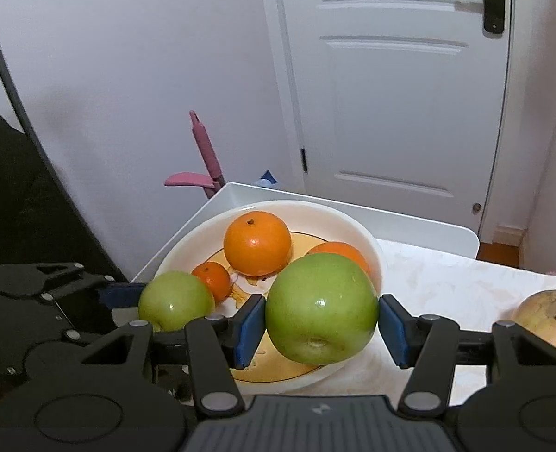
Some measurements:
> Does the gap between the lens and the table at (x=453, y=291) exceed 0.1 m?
Yes
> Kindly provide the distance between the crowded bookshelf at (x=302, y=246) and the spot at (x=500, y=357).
No crowded bookshelf in view
